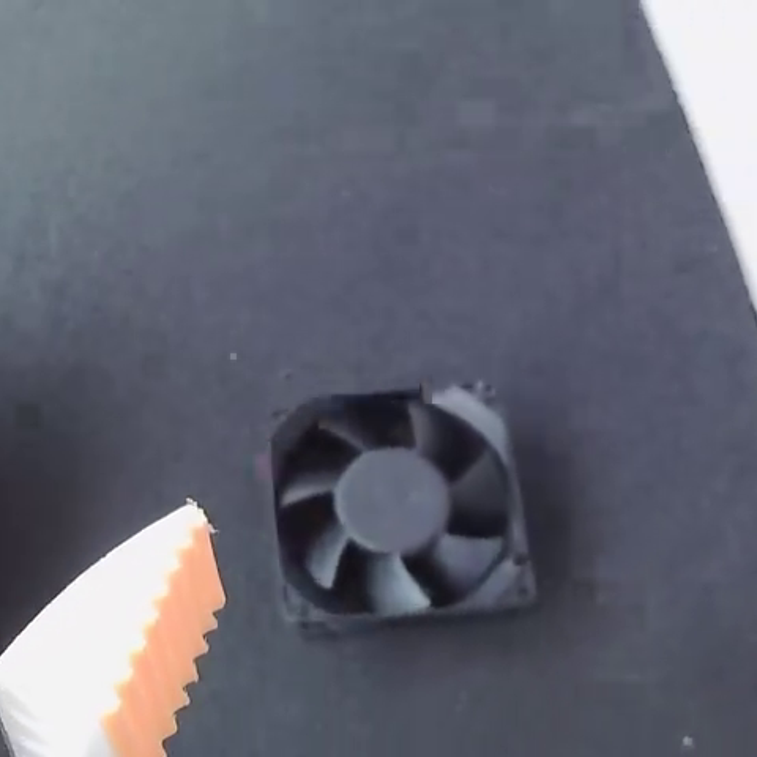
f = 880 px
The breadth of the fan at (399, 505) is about 91 millimetres.
